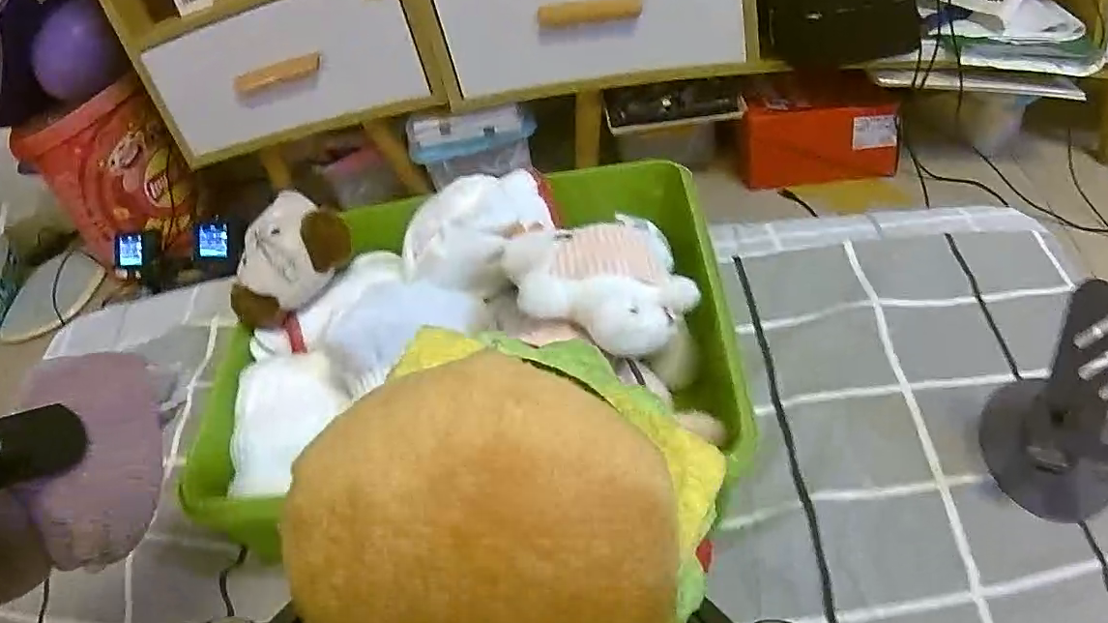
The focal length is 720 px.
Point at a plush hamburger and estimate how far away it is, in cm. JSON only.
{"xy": [493, 528], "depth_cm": 9.2}
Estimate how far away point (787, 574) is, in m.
0.292
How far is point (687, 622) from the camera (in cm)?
10.6
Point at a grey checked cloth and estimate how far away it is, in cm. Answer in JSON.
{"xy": [875, 332], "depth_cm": 35.4}
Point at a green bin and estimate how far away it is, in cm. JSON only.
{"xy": [649, 188], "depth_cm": 39.4}
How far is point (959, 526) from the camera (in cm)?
28.0
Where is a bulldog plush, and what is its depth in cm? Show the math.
Pixel: (295, 245)
Edge pixels: (235, 313), (329, 211)
Apparent size = √((329 - 235)² + (313 - 211)²) = 139 px
Real size ≈ 7.3 cm
Depth = focal length × real size / apparent size = 720 × 7.3 / 139 = 37.8 cm
